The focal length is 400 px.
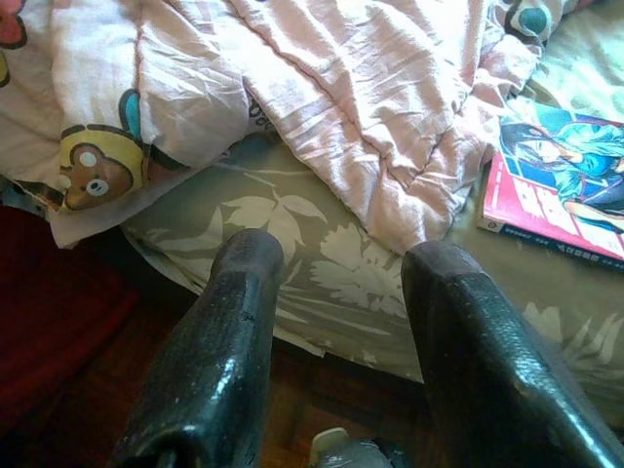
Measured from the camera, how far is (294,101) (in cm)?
29.5

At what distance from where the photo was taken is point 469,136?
0.294 metres

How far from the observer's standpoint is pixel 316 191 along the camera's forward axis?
1.014 ft

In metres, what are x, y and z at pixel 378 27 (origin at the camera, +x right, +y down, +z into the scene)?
(0.055, -0.176, 0.335)

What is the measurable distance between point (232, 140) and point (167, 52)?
7.2cm

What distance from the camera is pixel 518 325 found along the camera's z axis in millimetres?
60

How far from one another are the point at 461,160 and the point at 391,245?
0.080m

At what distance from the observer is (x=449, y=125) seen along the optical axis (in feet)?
0.979

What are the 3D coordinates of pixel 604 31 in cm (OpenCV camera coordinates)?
(31.2, -21.9, 42.3)

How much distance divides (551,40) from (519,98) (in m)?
0.121

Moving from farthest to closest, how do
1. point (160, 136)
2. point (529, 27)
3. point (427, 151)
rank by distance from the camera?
point (529, 27)
point (427, 151)
point (160, 136)

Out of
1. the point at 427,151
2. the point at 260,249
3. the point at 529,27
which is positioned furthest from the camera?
the point at 529,27

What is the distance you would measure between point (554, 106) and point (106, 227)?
1.313 feet

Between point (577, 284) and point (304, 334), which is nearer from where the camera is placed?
point (577, 284)

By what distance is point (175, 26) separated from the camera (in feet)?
0.910

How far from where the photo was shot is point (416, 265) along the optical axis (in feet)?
0.288

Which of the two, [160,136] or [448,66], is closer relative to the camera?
[160,136]

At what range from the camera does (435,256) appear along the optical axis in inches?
3.27

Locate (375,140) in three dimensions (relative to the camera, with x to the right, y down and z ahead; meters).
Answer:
(0.047, -0.071, 0.298)

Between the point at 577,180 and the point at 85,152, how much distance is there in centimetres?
35.5

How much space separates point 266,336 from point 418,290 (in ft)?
0.120

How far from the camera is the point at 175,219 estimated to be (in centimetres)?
33.9
